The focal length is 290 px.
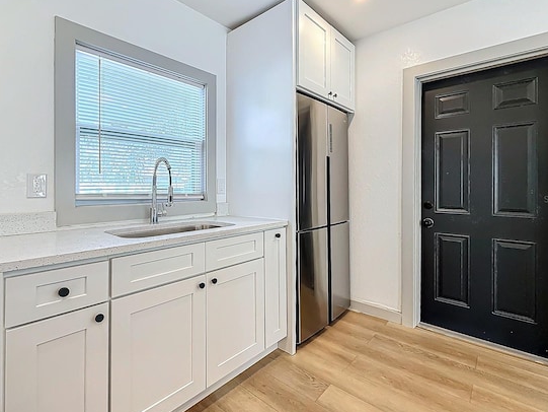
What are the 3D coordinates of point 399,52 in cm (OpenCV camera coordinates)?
(108, -133, 255)

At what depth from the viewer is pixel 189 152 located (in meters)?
2.30

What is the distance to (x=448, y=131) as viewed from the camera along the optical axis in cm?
244

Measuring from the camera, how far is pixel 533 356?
215cm

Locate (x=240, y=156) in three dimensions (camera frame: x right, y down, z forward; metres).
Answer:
(-0.28, -0.41, 2.38)

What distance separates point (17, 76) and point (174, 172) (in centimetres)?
104

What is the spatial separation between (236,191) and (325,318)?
1.28m

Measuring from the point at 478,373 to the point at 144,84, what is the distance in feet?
9.56

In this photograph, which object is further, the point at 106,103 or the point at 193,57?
the point at 193,57

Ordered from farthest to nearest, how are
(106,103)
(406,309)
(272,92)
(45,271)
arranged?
(406,309)
(272,92)
(106,103)
(45,271)

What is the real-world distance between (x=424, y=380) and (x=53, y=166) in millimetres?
2498

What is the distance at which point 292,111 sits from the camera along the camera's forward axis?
2054 mm

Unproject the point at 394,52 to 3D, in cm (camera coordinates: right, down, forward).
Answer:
(104, -134, 258)

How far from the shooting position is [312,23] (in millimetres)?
2194

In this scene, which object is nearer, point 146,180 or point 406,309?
point 146,180

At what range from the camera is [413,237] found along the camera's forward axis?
2.51m

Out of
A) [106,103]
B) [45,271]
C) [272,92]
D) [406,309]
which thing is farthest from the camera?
[406,309]

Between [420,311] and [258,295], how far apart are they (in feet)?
5.15

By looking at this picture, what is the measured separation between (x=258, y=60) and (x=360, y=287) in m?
2.20

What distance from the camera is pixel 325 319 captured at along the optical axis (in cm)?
246

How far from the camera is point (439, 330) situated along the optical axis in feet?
8.24

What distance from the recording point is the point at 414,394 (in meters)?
1.74

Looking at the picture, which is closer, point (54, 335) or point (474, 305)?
point (54, 335)
